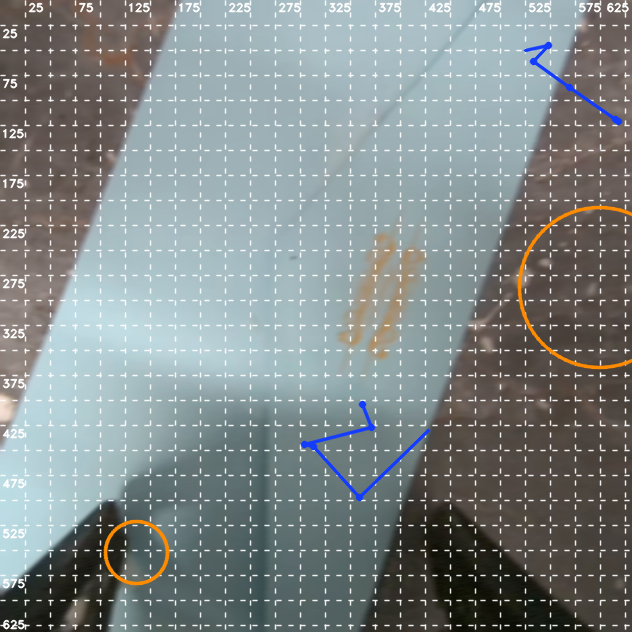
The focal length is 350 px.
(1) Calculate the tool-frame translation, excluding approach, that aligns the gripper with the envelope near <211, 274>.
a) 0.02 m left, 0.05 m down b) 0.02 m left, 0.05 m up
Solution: b
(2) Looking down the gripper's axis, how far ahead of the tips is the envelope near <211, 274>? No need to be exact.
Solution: 0.03 m
